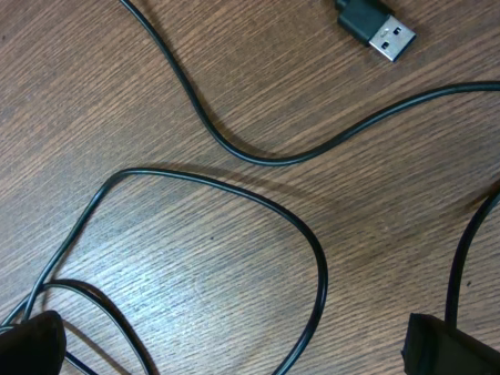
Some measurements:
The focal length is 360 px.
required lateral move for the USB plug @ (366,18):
Right.
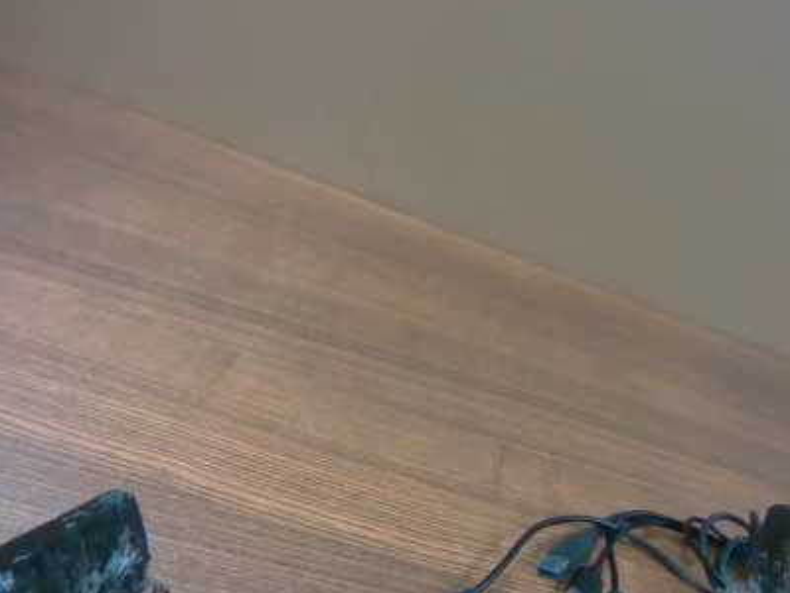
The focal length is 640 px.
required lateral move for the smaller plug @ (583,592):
Right.
